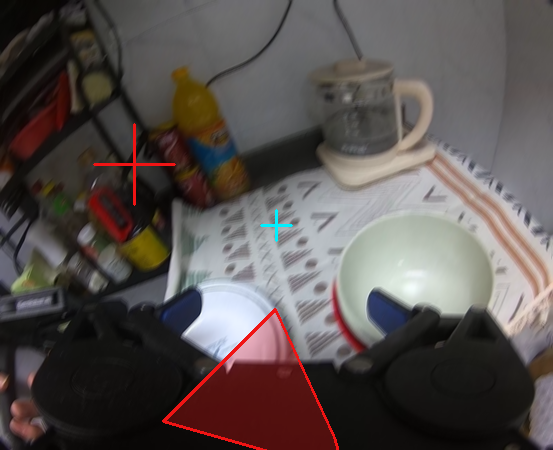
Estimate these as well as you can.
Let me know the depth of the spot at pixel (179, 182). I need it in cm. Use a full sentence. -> From the viewpoint of this photo, the spot at pixel (179, 182) is 47.8 centimeters away.
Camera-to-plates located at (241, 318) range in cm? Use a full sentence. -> The distance between the lens and the plates located at (241, 318) is 30.8 centimeters.
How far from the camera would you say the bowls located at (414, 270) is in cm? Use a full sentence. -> The bowls located at (414, 270) lie at roughly 26.4 centimeters from the camera.
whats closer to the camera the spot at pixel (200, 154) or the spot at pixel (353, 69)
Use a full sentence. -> From the camera's viewpoint, the closer of the spot at pixel (200, 154) and the spot at pixel (353, 69) is the spot at pixel (353, 69).
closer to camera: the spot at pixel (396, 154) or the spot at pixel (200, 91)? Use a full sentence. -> Comparing the spot at pixel (396, 154) with the spot at pixel (200, 91), the nearer to the camera is the spot at pixel (200, 91).
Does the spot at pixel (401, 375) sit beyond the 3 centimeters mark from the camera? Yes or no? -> Yes
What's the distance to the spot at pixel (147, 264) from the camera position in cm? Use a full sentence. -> Along the camera's viewing axis, the spot at pixel (147, 264) is 40.6 centimeters out.
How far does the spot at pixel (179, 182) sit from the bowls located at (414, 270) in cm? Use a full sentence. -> A string stretched from the bowls located at (414, 270) to the spot at pixel (179, 182) would measure 43.8 centimeters.
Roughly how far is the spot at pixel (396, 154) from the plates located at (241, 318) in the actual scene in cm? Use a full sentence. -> Going straight from the spot at pixel (396, 154) to the plates located at (241, 318) covers 38.4 centimeters.
